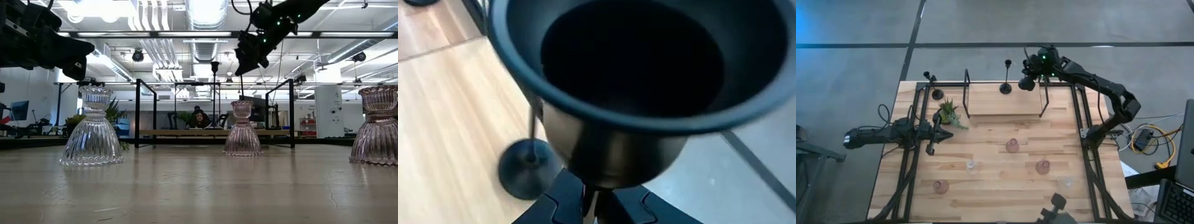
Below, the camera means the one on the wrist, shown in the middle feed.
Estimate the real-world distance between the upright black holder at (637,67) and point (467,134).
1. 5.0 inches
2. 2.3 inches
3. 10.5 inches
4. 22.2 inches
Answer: 3.
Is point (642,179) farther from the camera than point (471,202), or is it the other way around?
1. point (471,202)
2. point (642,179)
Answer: 1.
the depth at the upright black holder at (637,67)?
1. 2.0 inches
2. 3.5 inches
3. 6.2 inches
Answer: 2.
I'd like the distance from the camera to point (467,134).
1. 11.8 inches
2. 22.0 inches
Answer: 1.
